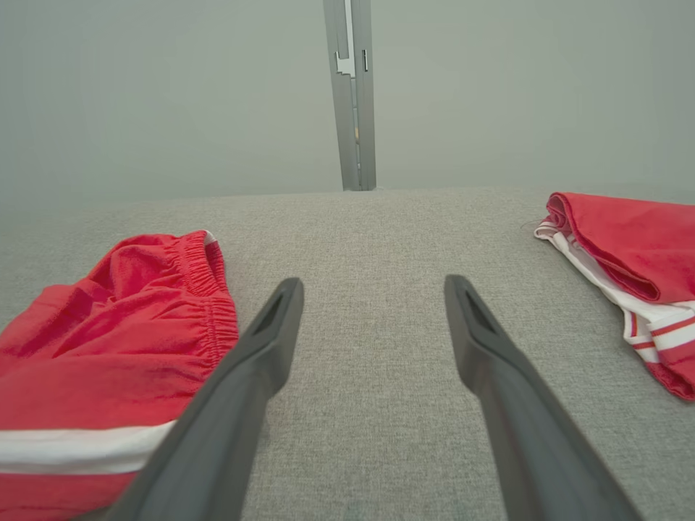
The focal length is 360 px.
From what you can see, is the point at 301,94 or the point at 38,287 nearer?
the point at 38,287

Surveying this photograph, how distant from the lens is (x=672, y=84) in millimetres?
608

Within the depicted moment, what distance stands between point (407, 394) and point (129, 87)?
30.68 inches

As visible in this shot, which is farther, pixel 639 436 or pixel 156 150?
pixel 156 150

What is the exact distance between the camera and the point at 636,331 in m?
0.21

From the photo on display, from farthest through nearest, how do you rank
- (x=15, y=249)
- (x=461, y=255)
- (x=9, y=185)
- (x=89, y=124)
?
(x=9, y=185) > (x=89, y=124) > (x=15, y=249) > (x=461, y=255)

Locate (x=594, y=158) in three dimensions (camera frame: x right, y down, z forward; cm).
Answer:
(50.7, -20.9, 69.8)

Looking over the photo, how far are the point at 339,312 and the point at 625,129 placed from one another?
29.30 inches

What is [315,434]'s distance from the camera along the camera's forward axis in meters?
0.19

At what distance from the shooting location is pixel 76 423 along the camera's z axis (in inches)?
6.37

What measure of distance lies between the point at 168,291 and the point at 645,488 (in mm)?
269

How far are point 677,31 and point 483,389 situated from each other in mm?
841

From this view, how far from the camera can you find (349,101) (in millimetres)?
676

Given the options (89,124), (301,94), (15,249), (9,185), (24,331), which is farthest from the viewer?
(9,185)

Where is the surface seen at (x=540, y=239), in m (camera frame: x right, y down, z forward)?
(0.179, -0.019, 0.320)

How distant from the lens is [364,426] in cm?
19.1

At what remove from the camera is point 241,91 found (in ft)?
2.22

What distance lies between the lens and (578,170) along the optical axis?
71.6 centimetres

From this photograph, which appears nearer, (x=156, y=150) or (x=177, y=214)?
(x=177, y=214)

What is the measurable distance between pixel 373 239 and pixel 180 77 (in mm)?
573

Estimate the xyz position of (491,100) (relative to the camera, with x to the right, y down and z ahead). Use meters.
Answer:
(0.272, -0.302, 0.656)

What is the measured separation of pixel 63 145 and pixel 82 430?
84.3 centimetres

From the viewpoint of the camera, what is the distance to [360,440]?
0.611 ft
